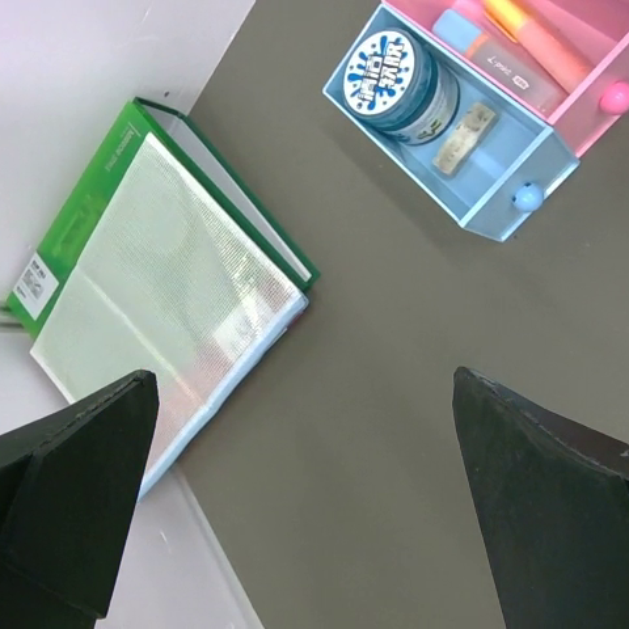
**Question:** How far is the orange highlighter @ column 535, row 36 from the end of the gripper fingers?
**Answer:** 33.3 centimeters.

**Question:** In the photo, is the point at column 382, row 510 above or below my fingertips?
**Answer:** Below.

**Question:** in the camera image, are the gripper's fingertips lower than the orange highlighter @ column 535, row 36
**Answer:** Yes.

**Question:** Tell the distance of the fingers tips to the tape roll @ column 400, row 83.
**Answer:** 28.0 centimeters.

